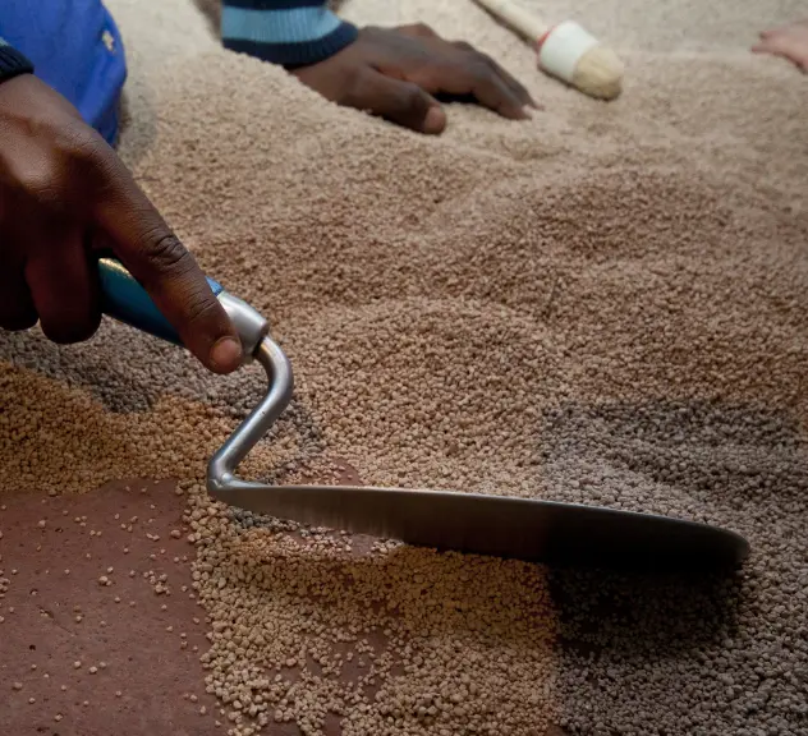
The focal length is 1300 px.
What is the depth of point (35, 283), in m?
0.495
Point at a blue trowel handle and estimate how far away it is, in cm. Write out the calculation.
Location: (154, 321)
Edges: (101, 290), (266, 332)
Apparent span = √((266 - 101)² + (332 - 290)²) = 170 px
Real span ≈ 6.5 cm
Depth = focal length · real span / apparent span = 1300 · 6.5 / 170 = 49.7 cm
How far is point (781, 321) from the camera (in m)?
0.599
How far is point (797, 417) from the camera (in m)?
0.561
